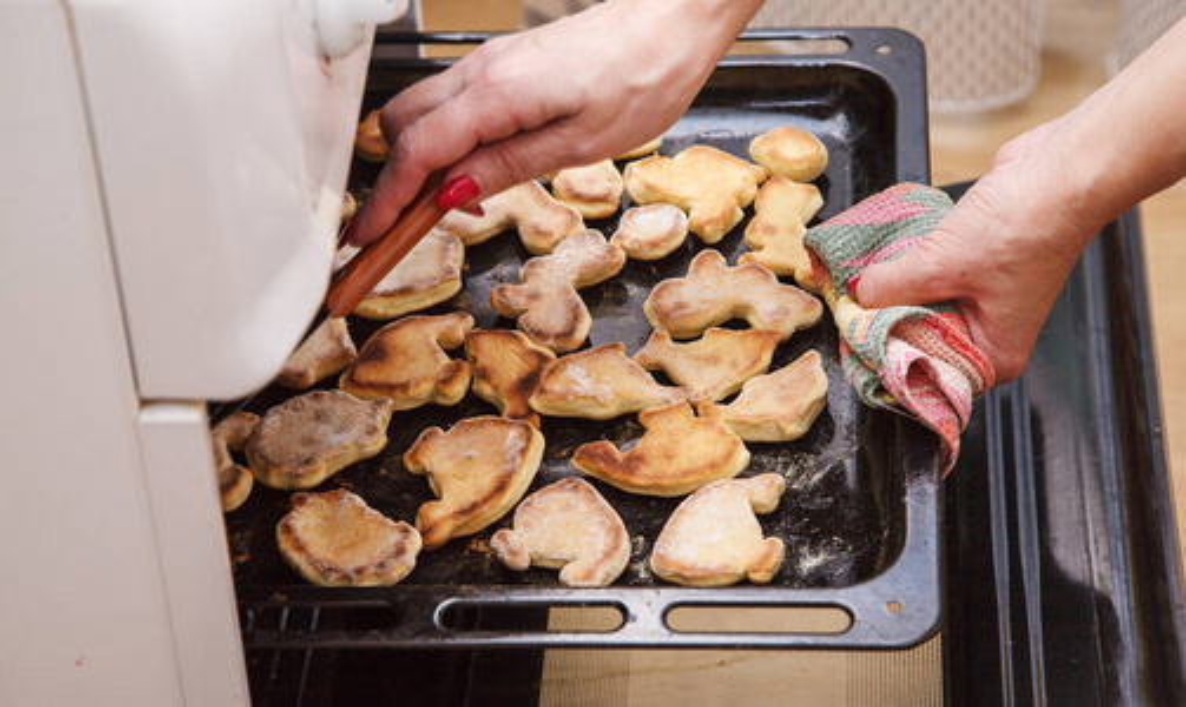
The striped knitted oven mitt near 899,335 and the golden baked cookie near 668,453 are 12.8 centimetres apart.
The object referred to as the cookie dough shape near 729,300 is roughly 9.4 centimetres long.
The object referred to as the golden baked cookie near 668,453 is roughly 8.4 centimetres long.
